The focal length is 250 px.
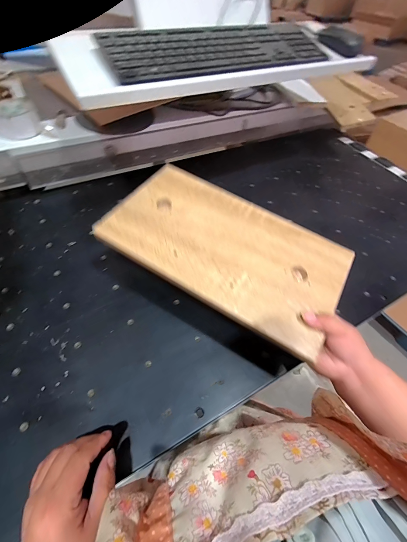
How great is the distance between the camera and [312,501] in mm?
166

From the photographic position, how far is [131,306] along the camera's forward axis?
1.421ft

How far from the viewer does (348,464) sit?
189 mm

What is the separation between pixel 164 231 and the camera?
1.316ft

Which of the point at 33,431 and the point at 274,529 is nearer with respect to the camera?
the point at 274,529

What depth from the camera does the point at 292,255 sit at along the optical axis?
392 millimetres

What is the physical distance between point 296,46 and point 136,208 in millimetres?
440

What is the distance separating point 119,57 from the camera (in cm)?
38.3

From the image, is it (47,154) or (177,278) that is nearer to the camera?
(177,278)

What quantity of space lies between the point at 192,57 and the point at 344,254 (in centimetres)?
40.3

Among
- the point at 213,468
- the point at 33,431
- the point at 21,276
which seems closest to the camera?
the point at 213,468

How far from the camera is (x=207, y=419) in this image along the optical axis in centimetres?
34.6

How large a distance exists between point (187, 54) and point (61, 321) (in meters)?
0.481

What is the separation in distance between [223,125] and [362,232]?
44.9 cm

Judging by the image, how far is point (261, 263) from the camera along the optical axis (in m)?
0.380

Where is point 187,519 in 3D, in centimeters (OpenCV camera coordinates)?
(-1.2, 17.5, 17.9)

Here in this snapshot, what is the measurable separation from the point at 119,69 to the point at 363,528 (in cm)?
55.0

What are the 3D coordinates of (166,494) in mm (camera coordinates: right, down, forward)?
(-30, 182, 206)

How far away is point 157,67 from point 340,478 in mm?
528

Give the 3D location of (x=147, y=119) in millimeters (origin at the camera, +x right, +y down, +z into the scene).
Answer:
(-135, -367, 616)

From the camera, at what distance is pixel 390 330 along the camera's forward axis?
1439mm

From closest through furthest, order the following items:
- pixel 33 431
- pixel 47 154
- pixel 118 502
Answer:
pixel 118 502, pixel 33 431, pixel 47 154
